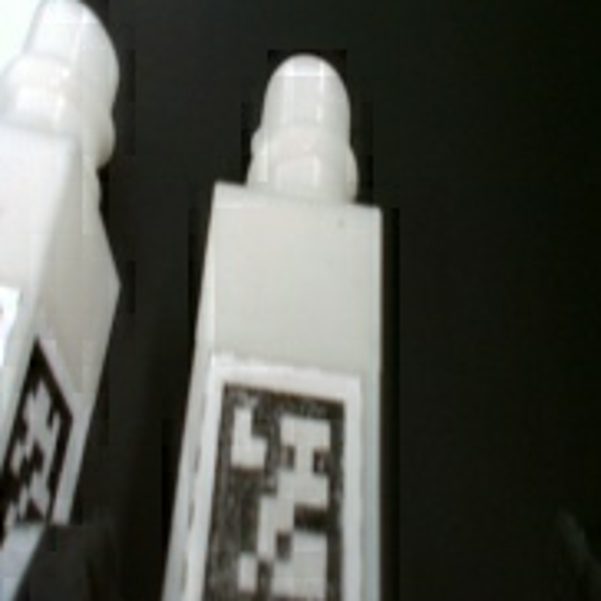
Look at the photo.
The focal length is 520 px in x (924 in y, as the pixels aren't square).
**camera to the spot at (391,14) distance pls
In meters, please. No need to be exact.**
0.15

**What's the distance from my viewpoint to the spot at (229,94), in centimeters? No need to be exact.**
14

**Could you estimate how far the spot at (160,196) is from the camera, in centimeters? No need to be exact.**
13

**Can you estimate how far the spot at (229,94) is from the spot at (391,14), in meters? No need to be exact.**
0.05

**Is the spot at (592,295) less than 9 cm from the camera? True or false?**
False.

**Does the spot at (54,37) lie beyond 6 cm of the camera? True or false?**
True.

